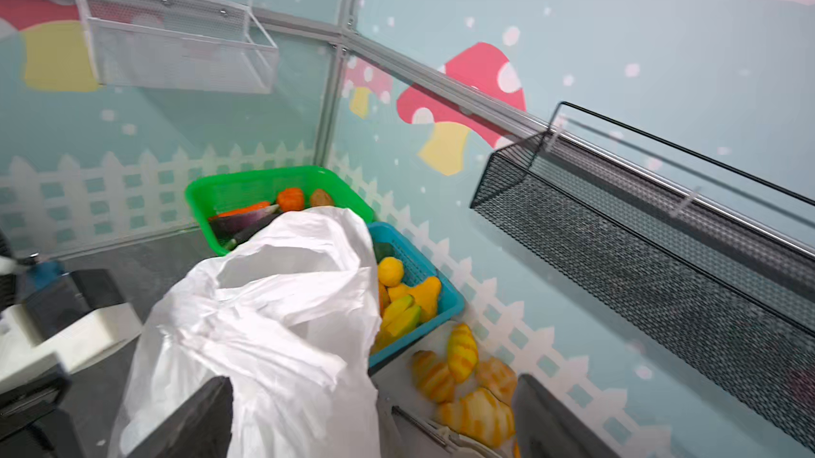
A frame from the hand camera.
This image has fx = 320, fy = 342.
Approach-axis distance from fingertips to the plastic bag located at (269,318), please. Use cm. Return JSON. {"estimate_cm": 9.8}
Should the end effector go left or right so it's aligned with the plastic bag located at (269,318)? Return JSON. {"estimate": "left"}
